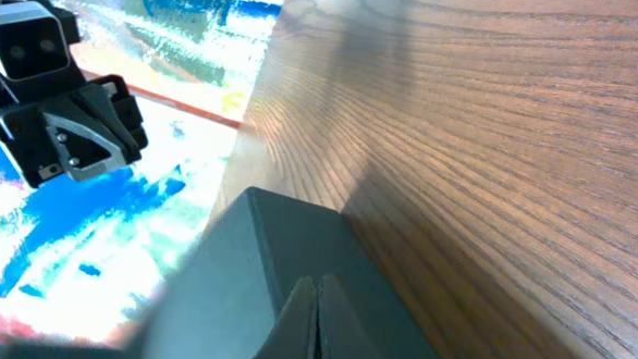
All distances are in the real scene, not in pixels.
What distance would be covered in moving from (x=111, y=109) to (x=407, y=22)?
242 mm

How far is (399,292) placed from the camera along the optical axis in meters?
0.210

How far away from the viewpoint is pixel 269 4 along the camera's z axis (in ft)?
2.881

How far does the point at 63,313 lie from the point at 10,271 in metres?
0.193

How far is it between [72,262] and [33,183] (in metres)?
0.904

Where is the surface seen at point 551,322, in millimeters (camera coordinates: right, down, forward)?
(86, 53, 131)

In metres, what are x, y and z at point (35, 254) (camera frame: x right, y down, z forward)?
(-0.788, 0.207, 0.961)

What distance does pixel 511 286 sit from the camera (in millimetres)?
149

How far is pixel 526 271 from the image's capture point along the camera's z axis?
0.145 m

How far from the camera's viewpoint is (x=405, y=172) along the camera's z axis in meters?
0.235

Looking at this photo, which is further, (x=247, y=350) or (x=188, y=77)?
(x=188, y=77)

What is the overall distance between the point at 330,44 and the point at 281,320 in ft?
1.385

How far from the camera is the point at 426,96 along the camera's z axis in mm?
236

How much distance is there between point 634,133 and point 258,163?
1.788ft

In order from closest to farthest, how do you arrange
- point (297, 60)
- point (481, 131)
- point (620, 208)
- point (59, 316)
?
point (620, 208)
point (481, 131)
point (297, 60)
point (59, 316)

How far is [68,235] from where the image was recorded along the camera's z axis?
3.169ft

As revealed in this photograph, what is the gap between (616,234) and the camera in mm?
121

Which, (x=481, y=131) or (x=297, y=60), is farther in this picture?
(x=297, y=60)

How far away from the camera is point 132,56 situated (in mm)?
854

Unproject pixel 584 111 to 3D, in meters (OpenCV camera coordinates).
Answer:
(0.105, -0.027, 0.140)

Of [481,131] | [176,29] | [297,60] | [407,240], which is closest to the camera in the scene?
[481,131]

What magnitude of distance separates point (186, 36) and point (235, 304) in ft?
2.789

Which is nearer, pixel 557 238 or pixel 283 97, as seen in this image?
pixel 557 238
